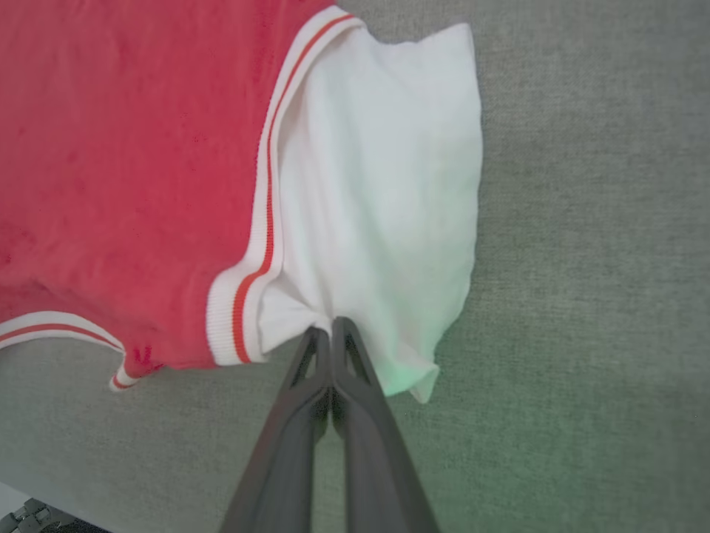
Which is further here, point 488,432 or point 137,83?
point 137,83

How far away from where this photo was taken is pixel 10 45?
22.3 centimetres

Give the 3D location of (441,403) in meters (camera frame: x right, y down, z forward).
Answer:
(0.030, 0.049, 0.133)

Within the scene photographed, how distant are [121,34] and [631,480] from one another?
1.015 feet

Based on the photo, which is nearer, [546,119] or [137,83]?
[546,119]

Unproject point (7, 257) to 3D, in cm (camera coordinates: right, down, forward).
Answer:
(-20.6, -0.5, 19.2)

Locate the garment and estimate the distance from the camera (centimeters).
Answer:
[93,147], 19.3 centimeters

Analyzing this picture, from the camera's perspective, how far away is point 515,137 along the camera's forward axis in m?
0.137

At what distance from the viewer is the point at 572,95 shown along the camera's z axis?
0.440 feet

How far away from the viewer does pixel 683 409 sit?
0.115 meters

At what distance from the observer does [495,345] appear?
130mm

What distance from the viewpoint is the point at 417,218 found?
0.117m

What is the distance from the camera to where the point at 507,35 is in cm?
14.4

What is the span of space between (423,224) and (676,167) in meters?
0.087

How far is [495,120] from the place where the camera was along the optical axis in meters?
0.140

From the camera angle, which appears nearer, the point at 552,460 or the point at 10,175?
the point at 552,460

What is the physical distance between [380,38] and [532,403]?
155mm

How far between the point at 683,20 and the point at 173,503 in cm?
28.2
